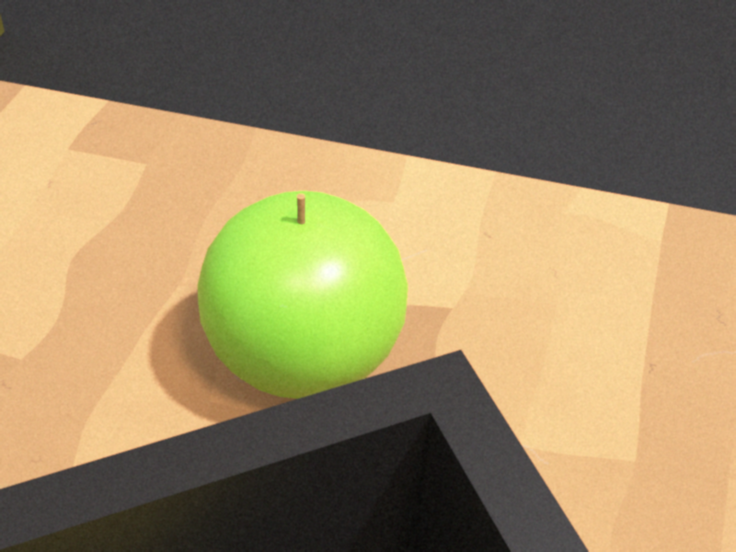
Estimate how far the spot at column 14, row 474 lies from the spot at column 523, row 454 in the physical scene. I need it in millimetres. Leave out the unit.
198
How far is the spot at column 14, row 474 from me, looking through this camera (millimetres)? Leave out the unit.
351
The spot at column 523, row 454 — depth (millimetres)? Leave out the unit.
211
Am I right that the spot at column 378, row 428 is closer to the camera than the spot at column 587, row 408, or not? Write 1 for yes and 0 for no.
1
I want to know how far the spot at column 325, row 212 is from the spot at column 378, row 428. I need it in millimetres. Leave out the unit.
143
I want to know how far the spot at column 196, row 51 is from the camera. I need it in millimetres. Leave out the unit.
1621
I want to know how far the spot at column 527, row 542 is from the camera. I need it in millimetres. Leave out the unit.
198
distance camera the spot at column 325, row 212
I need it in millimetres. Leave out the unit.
349
